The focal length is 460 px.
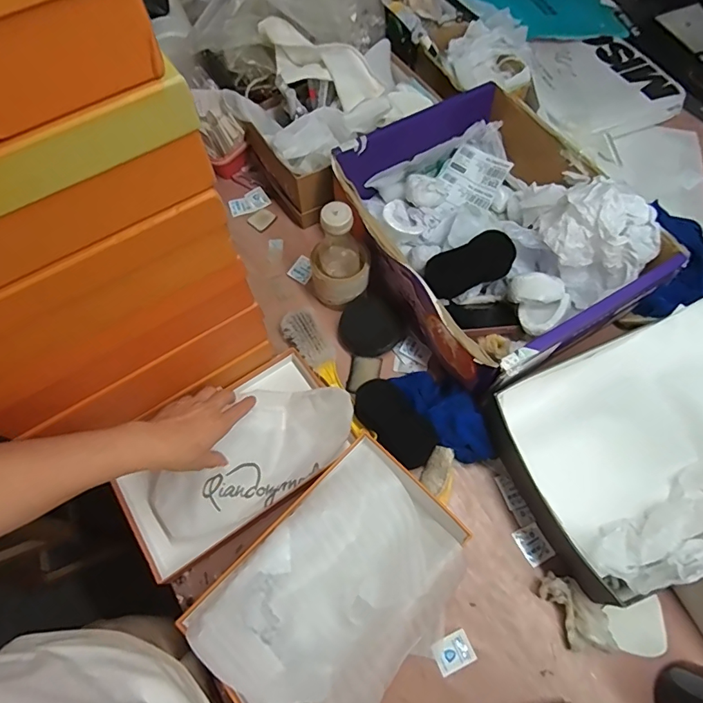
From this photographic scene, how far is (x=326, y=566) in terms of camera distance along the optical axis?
0.53 metres

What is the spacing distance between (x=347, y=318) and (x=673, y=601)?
54.8 centimetres

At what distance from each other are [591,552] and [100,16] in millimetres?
610

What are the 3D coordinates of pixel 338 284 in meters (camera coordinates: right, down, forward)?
(-0.019, -0.100, 0.685)

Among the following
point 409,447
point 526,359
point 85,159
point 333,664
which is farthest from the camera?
point 409,447

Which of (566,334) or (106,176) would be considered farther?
(566,334)

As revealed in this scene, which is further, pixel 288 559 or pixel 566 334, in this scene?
pixel 566 334

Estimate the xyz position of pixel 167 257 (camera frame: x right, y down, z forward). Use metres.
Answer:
(-0.156, -0.079, 0.391)

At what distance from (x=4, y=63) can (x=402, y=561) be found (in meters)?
0.52

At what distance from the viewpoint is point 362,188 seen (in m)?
0.74

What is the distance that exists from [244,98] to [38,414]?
1.978 ft

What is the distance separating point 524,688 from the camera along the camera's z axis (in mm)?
526

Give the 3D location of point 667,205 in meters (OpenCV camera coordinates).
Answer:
(0.545, -0.251, 0.796)

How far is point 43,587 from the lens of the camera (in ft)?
3.81

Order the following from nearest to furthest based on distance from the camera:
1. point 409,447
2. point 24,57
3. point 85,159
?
1. point 24,57
2. point 85,159
3. point 409,447

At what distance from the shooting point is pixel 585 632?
0.52 m

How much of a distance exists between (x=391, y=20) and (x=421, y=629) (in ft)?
3.22

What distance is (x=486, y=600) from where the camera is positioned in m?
0.56

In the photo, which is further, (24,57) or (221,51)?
(221,51)

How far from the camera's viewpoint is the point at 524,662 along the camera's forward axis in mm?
538

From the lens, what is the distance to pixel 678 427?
57.2cm

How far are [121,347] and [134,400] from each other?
10.8cm

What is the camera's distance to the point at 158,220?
1.180 feet
